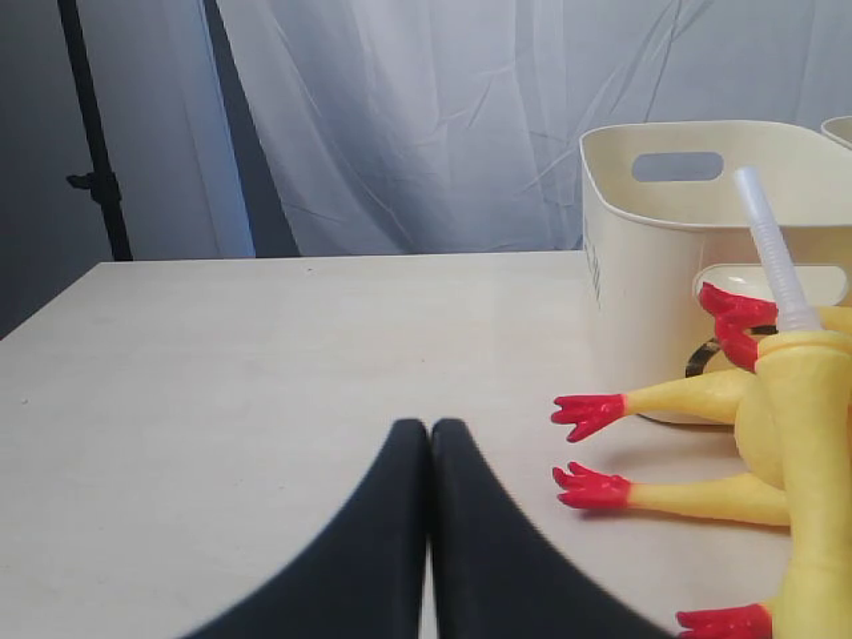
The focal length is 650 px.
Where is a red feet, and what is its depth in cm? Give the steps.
Pixel: (586, 414)
Opposite edges: (551, 420), (620, 417)
Span in the image = √((620 - 551)² + (420 - 417)²) = 69 px
Actual span ≈ 3.9 cm
Distance = focal length · actual span / span in the image = 650 · 3.9 / 69 = 36.7 cm
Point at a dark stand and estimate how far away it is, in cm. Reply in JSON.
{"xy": [93, 133], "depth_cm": 75.3}
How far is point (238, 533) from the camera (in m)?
0.37
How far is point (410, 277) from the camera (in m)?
0.64
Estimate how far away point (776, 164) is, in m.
0.54
